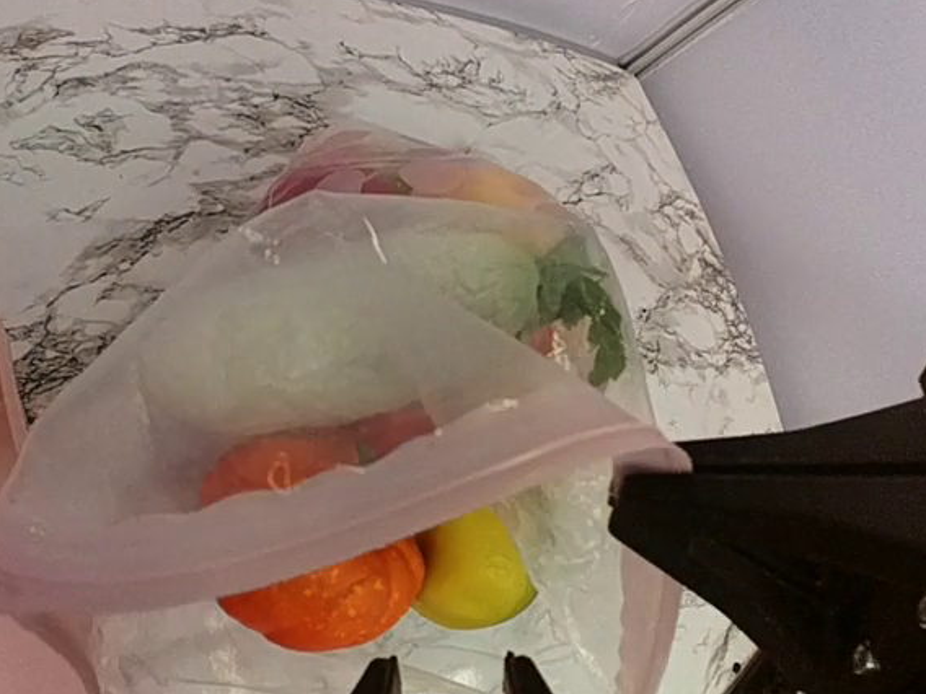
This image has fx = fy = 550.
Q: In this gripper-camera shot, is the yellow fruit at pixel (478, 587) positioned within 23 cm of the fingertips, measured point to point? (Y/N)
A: Y
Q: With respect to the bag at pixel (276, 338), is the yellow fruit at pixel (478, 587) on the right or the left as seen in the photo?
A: right
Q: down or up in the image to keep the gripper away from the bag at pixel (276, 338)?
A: down
